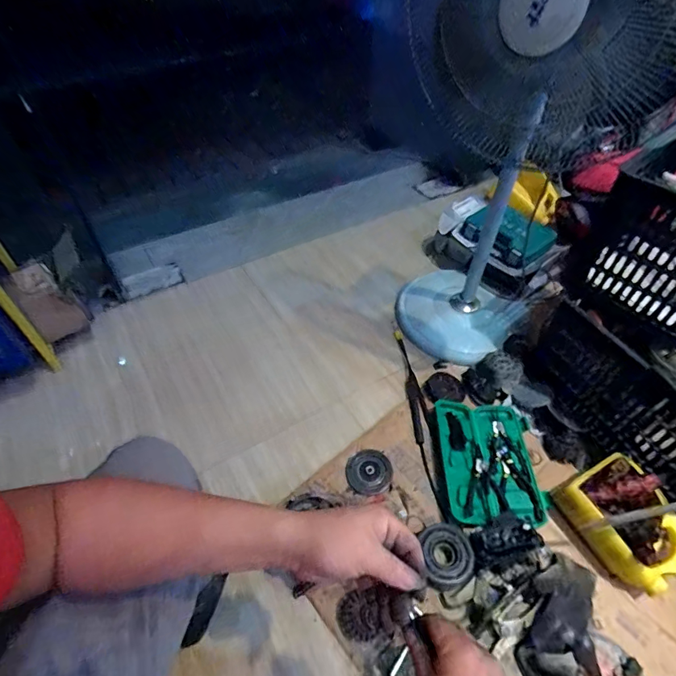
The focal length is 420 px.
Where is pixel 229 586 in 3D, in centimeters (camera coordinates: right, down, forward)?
(-20.8, 47.5, 80.2)

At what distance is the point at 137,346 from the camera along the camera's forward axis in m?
1.238

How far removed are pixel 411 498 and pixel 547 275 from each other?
0.896 metres

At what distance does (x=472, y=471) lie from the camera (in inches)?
36.89

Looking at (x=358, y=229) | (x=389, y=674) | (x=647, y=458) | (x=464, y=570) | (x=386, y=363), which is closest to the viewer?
(x=389, y=674)

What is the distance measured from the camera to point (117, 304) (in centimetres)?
132.0

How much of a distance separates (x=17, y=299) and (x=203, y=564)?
0.938 m

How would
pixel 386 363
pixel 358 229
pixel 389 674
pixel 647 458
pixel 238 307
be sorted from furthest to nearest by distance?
pixel 358 229 → pixel 238 307 → pixel 386 363 → pixel 647 458 → pixel 389 674

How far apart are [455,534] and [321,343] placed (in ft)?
2.011

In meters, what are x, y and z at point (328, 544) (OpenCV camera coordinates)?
(-0.008, 0.171, 0.347)

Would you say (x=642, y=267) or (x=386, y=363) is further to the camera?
(x=386, y=363)

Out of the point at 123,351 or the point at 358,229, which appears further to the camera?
the point at 358,229

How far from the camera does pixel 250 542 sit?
1.194 feet

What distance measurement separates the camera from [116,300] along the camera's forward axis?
133.7 cm

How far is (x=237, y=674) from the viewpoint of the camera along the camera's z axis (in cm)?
72.9

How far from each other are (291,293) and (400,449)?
24.42 inches

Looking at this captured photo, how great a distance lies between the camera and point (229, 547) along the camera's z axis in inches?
14.39

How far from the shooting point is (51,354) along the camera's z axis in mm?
1126

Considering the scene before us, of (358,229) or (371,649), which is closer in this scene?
(371,649)

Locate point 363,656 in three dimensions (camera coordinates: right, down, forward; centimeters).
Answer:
(4.5, 56.2, 74.0)

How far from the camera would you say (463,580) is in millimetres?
795

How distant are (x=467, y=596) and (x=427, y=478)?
239 millimetres

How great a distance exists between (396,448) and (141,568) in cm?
71.3
